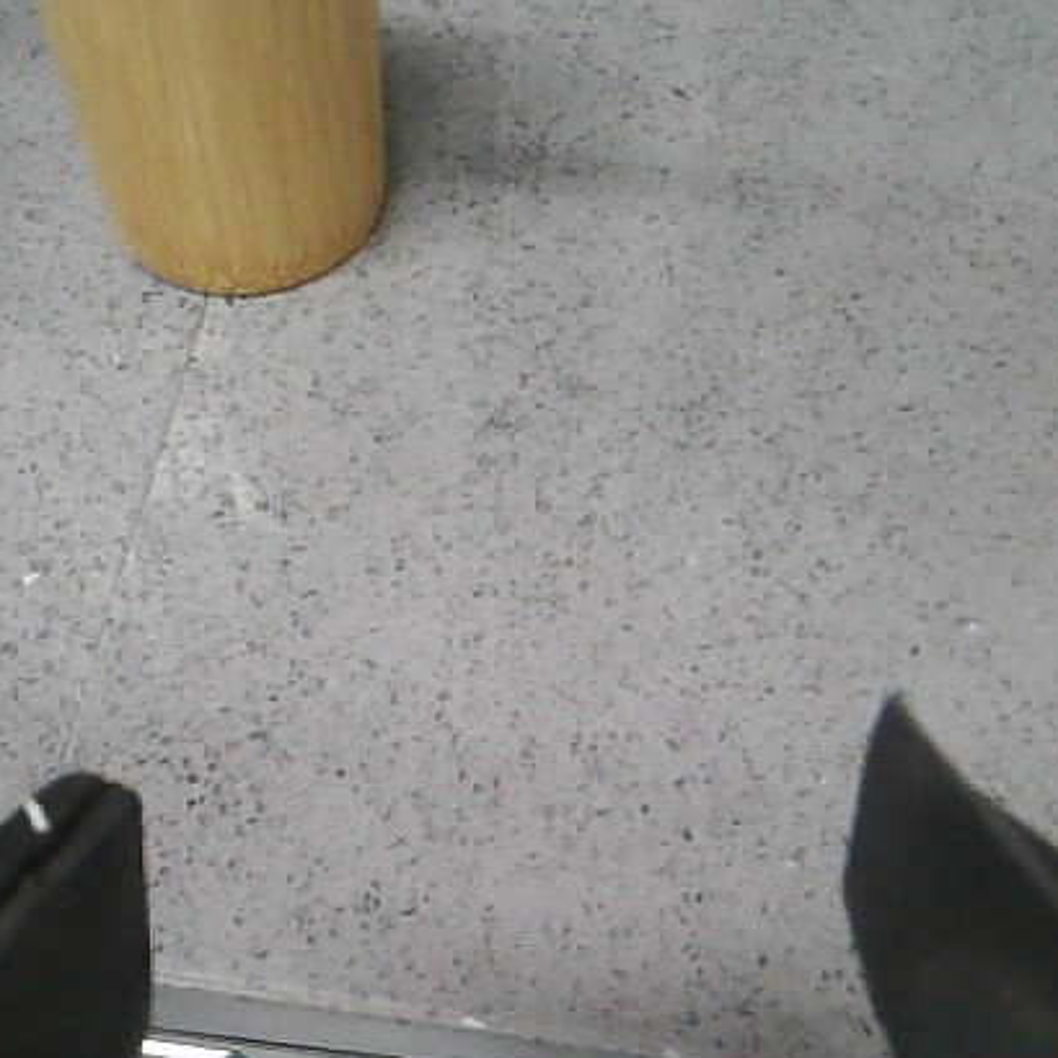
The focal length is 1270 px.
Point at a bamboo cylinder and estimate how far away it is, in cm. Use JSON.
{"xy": [218, 42], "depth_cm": 27.8}
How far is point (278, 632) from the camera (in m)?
0.295
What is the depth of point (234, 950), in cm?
25.9
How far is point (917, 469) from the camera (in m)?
0.318
